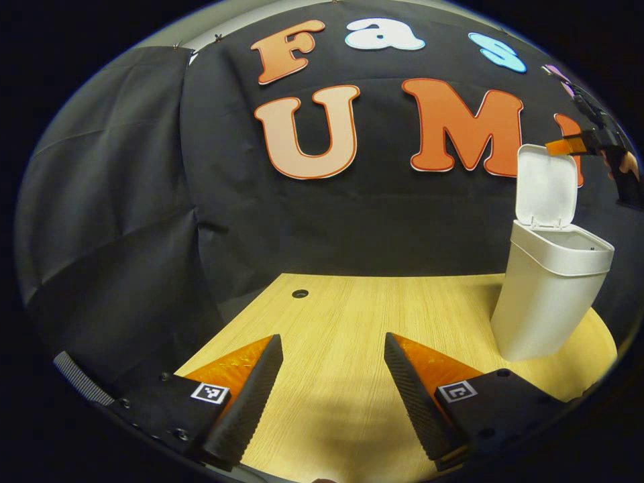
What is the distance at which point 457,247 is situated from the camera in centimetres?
56.9

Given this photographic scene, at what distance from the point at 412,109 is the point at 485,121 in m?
0.224

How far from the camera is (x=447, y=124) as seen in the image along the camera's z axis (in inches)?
16.66

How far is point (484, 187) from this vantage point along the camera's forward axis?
471 millimetres

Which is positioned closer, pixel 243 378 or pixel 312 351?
pixel 243 378

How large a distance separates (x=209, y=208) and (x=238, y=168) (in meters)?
0.174

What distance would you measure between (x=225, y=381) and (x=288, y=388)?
334mm

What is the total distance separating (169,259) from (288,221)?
407mm

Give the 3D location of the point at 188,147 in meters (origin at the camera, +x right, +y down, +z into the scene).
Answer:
(-0.440, -0.350, 0.539)

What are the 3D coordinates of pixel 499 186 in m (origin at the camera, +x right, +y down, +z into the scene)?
(0.522, -0.191, 0.455)

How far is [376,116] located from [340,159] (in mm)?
173

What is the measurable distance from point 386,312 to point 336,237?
28.9 centimetres

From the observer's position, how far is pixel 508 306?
0.301 meters

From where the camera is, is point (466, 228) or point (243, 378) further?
point (466, 228)

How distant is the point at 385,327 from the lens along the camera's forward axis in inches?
18.26

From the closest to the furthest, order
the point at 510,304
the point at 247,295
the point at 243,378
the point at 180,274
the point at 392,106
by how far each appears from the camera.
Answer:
the point at 243,378 → the point at 510,304 → the point at 392,106 → the point at 180,274 → the point at 247,295

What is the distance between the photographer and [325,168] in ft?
1.805

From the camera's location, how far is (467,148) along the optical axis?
17.23 inches

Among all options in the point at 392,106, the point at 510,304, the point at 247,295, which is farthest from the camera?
the point at 247,295

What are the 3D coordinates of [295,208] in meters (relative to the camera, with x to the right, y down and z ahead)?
(-0.080, -0.110, 0.630)

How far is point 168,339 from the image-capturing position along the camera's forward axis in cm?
49.1

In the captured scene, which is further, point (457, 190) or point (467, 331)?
point (457, 190)

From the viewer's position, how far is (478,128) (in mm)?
396
